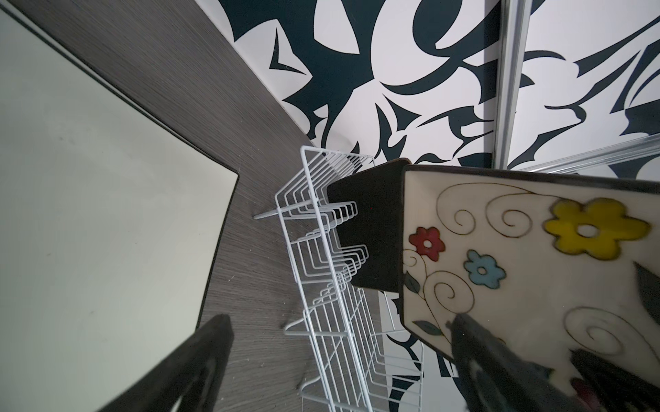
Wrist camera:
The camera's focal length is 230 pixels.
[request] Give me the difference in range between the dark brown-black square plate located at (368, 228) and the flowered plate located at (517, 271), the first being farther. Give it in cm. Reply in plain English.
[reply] The dark brown-black square plate located at (368, 228) sits deeper in the scene than the flowered plate located at (517, 271), by 21.4 centimetres.
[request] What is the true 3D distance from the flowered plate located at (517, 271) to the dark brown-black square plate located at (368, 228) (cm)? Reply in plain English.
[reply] The Euclidean distance from the flowered plate located at (517, 271) to the dark brown-black square plate located at (368, 228) measures 24.0 centimetres.
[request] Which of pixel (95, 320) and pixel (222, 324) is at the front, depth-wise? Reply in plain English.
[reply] Checking pixel (95, 320) against pixel (222, 324), the one with less depth is pixel (222, 324).
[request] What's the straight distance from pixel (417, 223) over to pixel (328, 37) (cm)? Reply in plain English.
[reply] The estimated distance from pixel (328, 37) to pixel (417, 223) is 32.6 centimetres.
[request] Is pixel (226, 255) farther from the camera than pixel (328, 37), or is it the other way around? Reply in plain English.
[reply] Ranking pixel (226, 255) and pixel (328, 37) by depth, the farther comes out as pixel (328, 37).
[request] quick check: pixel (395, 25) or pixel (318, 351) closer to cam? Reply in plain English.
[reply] Of pixel (395, 25) and pixel (318, 351), the lower depth value goes to pixel (318, 351).
